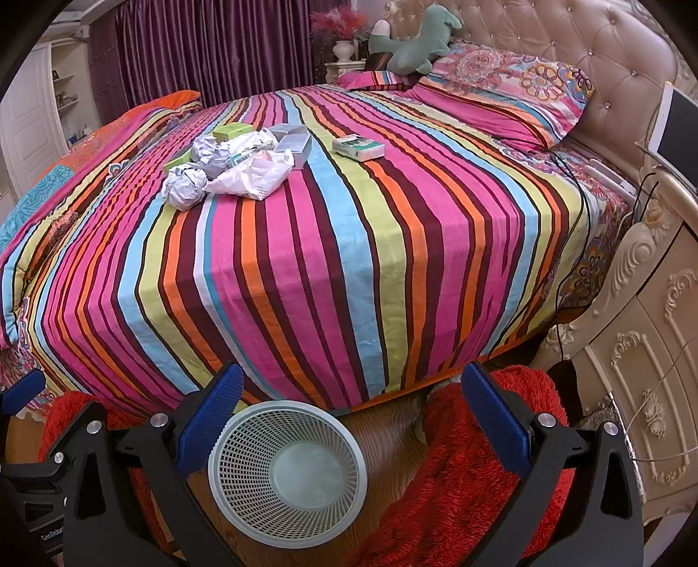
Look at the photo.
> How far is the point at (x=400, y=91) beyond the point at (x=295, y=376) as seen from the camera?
~0.593 meters
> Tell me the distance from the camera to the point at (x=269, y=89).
~2.168 meters
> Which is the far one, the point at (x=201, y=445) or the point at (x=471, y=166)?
the point at (x=471, y=166)
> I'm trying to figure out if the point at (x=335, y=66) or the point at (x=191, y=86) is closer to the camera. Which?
the point at (x=335, y=66)
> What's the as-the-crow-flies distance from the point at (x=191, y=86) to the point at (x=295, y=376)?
~3.134 meters
